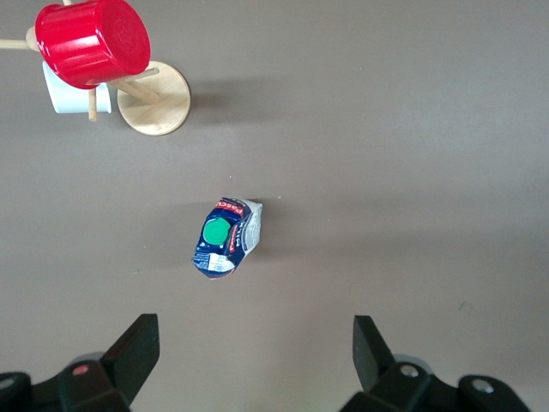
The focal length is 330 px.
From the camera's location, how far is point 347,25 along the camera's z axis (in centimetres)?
56.6

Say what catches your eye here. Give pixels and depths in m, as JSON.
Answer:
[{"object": "bright red cup", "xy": [93, 39], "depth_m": 0.283}]

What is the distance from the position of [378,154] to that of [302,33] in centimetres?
24.9

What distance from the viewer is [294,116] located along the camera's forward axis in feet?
1.928

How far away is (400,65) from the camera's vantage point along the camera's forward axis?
575 millimetres

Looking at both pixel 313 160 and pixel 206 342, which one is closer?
pixel 313 160

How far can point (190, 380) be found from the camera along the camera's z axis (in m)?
0.662

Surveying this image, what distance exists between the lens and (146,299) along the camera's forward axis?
2.093ft

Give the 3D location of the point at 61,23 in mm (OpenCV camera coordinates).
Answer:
(-188, -162, 287)

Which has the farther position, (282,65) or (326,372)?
(326,372)

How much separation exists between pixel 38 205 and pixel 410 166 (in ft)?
2.258

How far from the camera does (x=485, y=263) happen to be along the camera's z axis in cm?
62.4

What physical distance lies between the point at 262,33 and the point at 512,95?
1.481 ft

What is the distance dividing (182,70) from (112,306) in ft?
1.513

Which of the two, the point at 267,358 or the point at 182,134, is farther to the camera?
the point at 267,358

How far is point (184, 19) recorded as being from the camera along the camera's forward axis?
1.853 feet

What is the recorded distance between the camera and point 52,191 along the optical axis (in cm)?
60.8

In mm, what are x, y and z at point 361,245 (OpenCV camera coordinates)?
(157, 68, 621)
